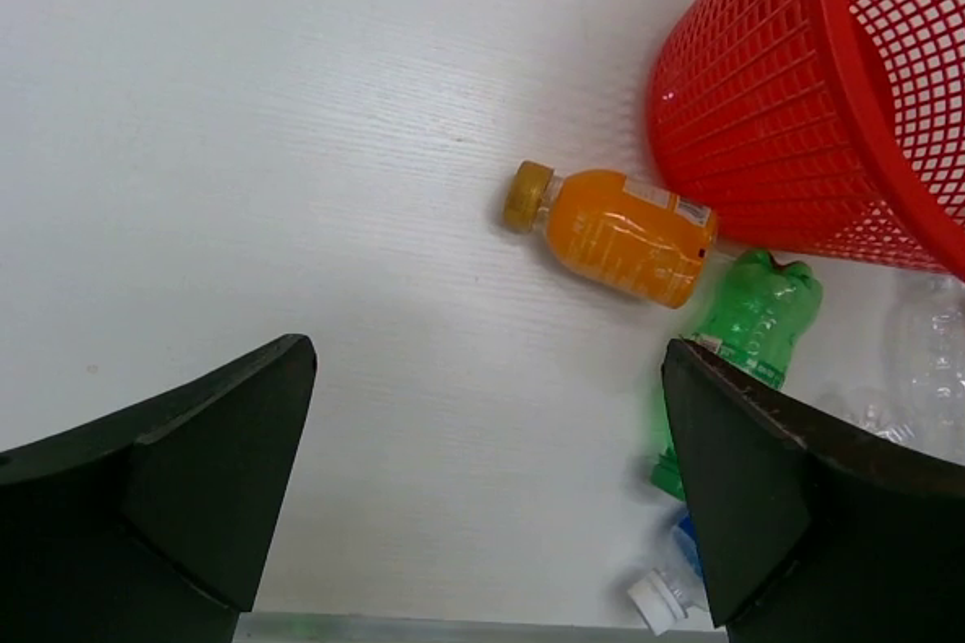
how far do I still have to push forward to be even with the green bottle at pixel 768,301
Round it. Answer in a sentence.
Along the gripper's pointing direction, the green bottle at pixel 768,301 lies ahead of the fingertips by 0.15 m.
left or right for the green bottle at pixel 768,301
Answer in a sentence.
Relative to the gripper, the green bottle at pixel 768,301 is on the right.
